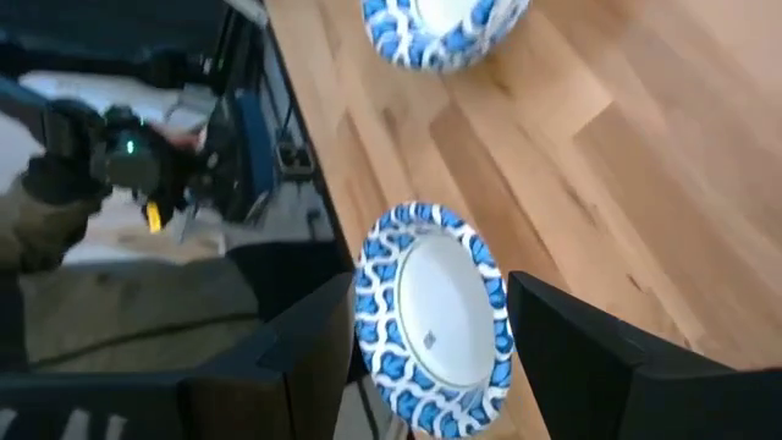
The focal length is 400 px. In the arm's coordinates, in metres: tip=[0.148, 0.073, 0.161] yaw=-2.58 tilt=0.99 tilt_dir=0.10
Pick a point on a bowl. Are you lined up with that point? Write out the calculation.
Bowl: pixel (433, 36)
Where the gripper would land if it went straight down: (678, 258)
Gap right in the picture ≈ -0.146 m
Gap up in the picture ≈ 0.165 m
Picture right, in the arm's axes = (cos(yaw), sin(yaw)) = (cos(-2.58), sin(-2.58)) = (-0.846, -0.533)
Picture up, in the arm's axes = (-sin(yaw), cos(yaw)) = (0.533, -0.846)
Move = gap right × picture right + gap up × picture up = -0.146 × (-0.846, -0.533) + 0.165 × (0.533, -0.846) = (0.211, -0.062) m
New position = tip + move = (0.148, 0.073) + (0.211, -0.062) = (0.359, 0.011) m
Distance to move = √(0.211² + (-0.062)²) = 0.220 m
Lined up (within 0.02 m)? 0.220 ≥ 0.02, so no
